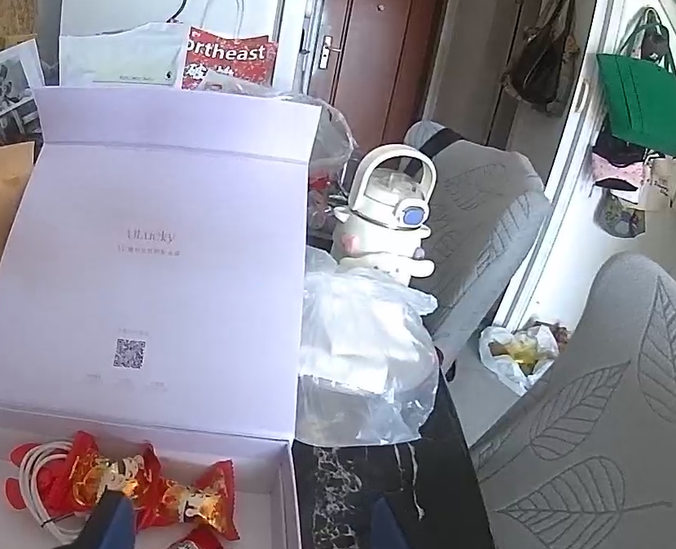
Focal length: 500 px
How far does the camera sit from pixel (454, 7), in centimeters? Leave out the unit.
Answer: 339.2
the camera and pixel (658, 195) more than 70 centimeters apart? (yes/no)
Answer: yes
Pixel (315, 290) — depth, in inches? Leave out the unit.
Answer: 14.3
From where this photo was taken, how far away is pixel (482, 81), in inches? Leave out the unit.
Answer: 121.9
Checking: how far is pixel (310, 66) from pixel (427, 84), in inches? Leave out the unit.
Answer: 36.4
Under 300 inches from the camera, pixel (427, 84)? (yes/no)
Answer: yes
